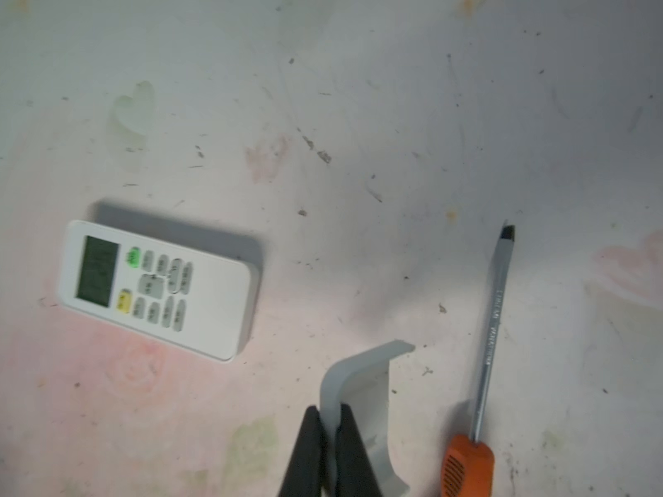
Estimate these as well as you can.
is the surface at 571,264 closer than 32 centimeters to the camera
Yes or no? yes
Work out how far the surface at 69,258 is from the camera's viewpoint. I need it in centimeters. 17.6 centimeters
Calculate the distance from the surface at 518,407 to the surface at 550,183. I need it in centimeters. 10.5 centimeters
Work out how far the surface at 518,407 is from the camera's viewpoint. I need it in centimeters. 13.9 centimeters
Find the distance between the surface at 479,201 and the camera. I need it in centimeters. 14.6 centimeters
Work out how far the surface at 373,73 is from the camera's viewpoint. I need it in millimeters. 160 millimeters
